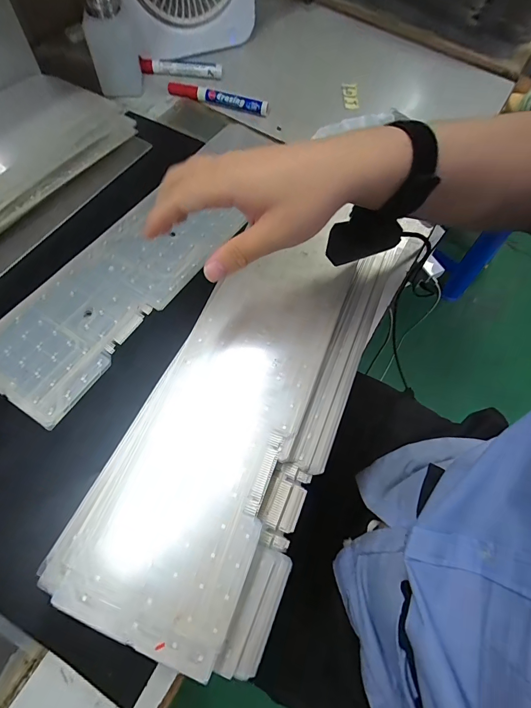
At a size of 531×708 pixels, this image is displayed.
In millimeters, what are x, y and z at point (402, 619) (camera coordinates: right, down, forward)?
(135, 261, 346)

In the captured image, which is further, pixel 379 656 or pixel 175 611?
pixel 379 656

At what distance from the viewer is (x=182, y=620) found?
22.3 centimetres

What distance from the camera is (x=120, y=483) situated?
0.26 meters

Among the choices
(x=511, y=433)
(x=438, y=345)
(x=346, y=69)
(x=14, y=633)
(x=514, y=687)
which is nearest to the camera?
(x=514, y=687)

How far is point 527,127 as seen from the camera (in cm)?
27.4

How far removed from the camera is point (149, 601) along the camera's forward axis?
22.8 centimetres

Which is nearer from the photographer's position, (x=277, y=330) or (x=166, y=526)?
(x=166, y=526)

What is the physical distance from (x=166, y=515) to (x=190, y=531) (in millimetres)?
20

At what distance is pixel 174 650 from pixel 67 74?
2.520 feet

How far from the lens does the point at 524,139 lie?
10.96 inches

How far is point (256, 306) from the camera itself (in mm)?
328

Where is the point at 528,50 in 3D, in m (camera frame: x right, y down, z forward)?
(0.509, -0.587, 0.680)

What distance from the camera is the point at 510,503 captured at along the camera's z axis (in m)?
0.30

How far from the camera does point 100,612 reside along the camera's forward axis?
0.23 m

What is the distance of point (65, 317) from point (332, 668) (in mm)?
459

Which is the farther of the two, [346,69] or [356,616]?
[346,69]

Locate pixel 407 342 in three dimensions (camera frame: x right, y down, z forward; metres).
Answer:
(0.508, -0.041, 1.260)

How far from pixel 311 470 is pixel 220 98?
50.0 cm

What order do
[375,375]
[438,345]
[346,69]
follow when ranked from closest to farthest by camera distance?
[346,69], [375,375], [438,345]

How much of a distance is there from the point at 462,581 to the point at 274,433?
0.22 metres

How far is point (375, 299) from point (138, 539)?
302 mm

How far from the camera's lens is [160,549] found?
23.9 cm
